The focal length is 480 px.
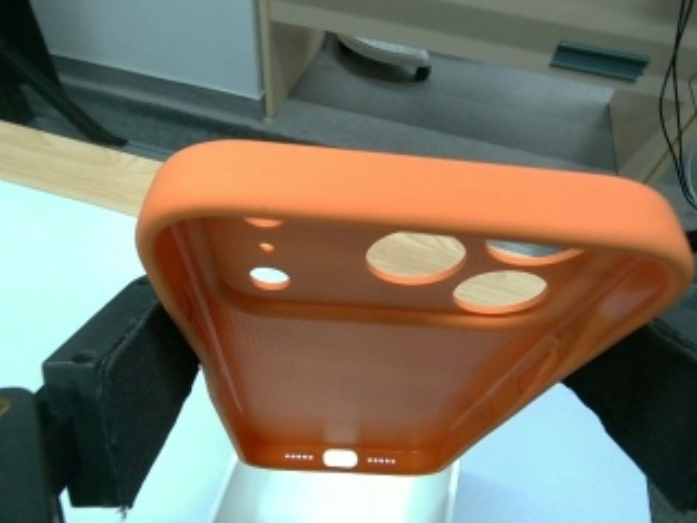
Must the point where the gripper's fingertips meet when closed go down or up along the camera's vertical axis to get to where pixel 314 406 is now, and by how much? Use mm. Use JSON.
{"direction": "down", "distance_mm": 36}

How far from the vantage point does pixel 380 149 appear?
4.970 ft

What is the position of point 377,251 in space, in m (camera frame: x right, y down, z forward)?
(0.027, -0.009, 0.438)

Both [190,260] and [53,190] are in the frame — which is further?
[53,190]

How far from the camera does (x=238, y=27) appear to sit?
1.344 m

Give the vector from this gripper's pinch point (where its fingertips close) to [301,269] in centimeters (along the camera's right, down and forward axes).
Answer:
(-1.3, -0.5, -3.8)

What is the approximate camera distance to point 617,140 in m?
1.585

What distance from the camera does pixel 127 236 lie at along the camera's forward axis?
401 mm

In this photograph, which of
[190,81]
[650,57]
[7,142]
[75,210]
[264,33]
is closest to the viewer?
[75,210]

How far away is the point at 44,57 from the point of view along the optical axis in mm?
1337

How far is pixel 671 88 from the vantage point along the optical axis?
116.0 centimetres

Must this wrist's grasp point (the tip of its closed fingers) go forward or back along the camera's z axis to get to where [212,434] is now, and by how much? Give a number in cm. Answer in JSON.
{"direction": "forward", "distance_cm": 18.8}

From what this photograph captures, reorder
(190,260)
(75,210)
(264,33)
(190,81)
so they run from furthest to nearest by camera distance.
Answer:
1. (190,81)
2. (264,33)
3. (75,210)
4. (190,260)

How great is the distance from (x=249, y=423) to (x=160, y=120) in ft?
5.189

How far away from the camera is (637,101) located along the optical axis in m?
1.489

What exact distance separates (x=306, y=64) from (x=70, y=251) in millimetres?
1562

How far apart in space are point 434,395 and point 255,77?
4.934ft

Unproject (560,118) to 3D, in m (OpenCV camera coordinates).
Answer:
(0.753, -0.508, 1.698)

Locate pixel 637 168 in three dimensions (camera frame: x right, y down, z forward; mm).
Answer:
(840, -270, 1397)

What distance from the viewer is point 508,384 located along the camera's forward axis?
104mm

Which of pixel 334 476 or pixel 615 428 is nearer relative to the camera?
pixel 615 428

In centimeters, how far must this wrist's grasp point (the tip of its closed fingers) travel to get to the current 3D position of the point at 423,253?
33.4

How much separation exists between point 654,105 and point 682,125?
18.3 cm

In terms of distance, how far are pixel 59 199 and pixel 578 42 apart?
1205 mm

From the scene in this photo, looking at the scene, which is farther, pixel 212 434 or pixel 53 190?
pixel 53 190

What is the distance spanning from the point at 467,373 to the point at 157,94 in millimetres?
1754

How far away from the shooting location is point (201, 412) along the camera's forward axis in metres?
0.308
